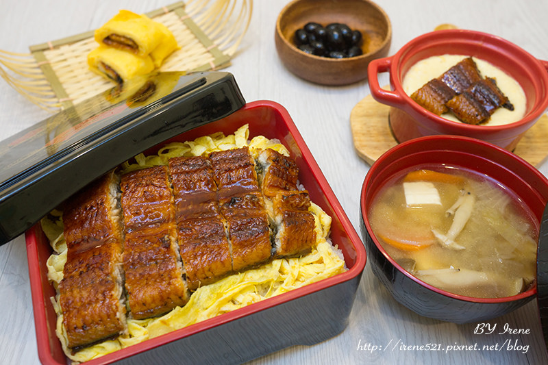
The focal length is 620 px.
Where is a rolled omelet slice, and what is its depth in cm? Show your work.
Location: (131, 33)
Edges: (95, 30), (164, 36)
Size in pixels = √((164 − 95)² + (36 − 30)²) = 69 px
Actual size ≈ 5.7 cm
Depth = focal length × actual size ÷ size in pixels = 620 × 5.7 ÷ 69 = 51.2 cm
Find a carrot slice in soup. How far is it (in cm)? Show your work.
Location: (432, 177)
Edges: (405, 175), (464, 179)
Size in pixels = √((464 − 405)² + (179 − 175)²) = 59 px
Actual size ≈ 3.8 cm
Depth = focal length × actual size ÷ size in pixels = 620 × 3.8 ÷ 59 = 39.9 cm
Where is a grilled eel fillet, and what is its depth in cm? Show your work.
Location: (155, 229)
Edges: (59, 287), (295, 180)
Size in pixels = √((295 − 59)² + (287 − 180)²) = 259 px
Actual size ≈ 15.2 cm
Depth = focal length × actual size ÷ size in pixels = 620 × 15.2 ÷ 259 = 36.4 cm
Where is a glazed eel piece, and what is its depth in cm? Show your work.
Location: (92, 265)
Edges: (88, 344), (96, 180)
Size in pixels = √((96 − 88)² + (344 − 180)²) = 164 px
Actual size ≈ 9.3 cm
Depth = focal length × actual size ÷ size in pixels = 620 × 9.3 ÷ 164 = 35.2 cm
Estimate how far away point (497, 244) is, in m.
0.375
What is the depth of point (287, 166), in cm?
39.4
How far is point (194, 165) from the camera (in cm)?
39.2
